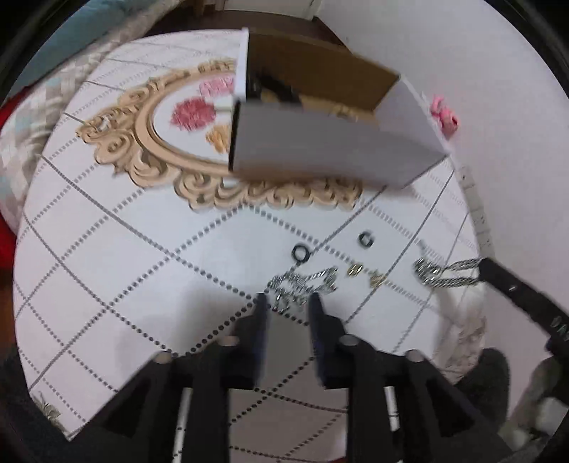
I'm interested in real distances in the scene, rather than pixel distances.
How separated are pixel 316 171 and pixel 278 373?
15.3 centimetres

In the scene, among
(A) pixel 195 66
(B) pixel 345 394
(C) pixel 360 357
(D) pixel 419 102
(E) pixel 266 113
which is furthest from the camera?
(A) pixel 195 66

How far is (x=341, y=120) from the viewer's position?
11.1cm

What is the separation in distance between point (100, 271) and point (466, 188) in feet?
3.192

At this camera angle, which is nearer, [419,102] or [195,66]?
[419,102]

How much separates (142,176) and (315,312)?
15.4 centimetres

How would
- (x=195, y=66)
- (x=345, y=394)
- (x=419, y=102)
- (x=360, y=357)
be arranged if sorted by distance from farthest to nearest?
1. (x=195, y=66)
2. (x=419, y=102)
3. (x=345, y=394)
4. (x=360, y=357)

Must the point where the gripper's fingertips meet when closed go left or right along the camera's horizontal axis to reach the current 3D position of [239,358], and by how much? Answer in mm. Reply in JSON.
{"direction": "left", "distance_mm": 17}

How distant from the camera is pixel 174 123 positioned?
15.4 cm

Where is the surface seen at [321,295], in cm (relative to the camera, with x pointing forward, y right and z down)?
(15.1, 2.5, 3.8)

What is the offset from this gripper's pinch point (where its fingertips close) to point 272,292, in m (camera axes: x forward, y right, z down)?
(0.012, -0.009, -0.001)

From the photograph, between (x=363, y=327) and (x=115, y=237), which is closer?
(x=115, y=237)

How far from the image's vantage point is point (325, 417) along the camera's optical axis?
0.413 feet

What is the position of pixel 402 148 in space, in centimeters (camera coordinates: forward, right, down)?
(13.7, 8.7, -7.1)

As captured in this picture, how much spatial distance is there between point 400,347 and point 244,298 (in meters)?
0.142

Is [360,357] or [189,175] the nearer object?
[360,357]

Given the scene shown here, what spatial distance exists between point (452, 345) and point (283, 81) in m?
0.347

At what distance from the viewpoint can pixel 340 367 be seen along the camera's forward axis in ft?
0.212

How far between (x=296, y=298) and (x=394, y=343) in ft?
0.329

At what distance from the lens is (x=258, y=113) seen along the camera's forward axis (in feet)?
0.334

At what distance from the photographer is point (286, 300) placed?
0.470 feet

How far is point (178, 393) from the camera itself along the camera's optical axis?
2.37 inches

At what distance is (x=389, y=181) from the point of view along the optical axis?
0.625ft

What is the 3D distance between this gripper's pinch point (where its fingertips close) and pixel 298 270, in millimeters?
27

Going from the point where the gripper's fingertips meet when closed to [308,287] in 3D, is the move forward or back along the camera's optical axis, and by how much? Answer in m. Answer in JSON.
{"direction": "forward", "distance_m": 0.020}

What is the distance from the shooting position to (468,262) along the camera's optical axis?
0.713 ft

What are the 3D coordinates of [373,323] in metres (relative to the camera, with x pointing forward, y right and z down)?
(0.157, 0.070, 0.065)
